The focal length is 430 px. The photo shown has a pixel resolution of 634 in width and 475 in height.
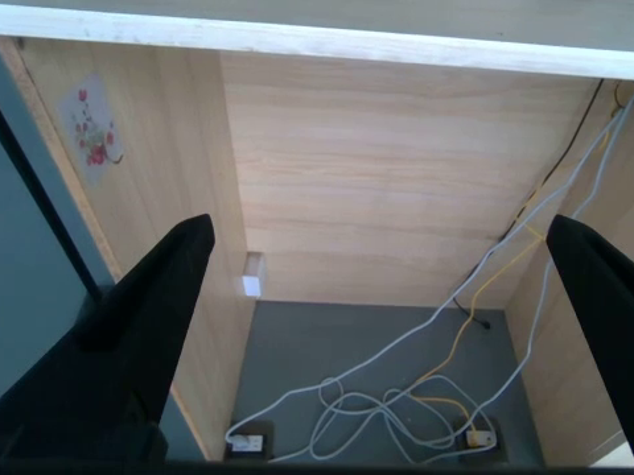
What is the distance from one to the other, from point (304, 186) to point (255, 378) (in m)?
0.512

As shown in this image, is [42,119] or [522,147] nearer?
[42,119]

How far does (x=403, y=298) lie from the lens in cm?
123.8

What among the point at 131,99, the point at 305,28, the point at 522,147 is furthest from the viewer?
the point at 522,147

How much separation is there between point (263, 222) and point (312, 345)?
37.0 cm

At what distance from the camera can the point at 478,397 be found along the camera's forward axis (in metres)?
1.080

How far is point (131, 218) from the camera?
1.610ft

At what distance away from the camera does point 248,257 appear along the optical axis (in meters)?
1.108

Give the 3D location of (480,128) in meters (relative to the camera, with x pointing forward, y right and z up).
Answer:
(0.847, 0.324, 0.214)

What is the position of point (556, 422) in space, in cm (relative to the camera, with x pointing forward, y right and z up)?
(95.0, 54.8, -42.5)

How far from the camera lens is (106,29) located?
264mm

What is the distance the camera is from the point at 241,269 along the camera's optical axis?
1.051 m

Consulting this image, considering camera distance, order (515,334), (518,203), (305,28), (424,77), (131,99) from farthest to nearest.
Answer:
(515,334) > (518,203) > (424,77) > (131,99) > (305,28)

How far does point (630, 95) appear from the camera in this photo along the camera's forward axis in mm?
745

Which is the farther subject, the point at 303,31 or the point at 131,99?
the point at 131,99

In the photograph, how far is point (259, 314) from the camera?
124.4 centimetres

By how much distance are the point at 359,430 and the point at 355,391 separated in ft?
0.313

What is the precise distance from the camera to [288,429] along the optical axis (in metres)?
1.046

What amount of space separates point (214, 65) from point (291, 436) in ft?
2.677

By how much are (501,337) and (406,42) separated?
3.657 feet

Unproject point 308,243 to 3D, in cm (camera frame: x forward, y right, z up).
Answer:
(109.6, -1.8, -1.7)

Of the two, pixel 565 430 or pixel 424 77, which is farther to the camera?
pixel 565 430

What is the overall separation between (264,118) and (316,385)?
66.6 cm
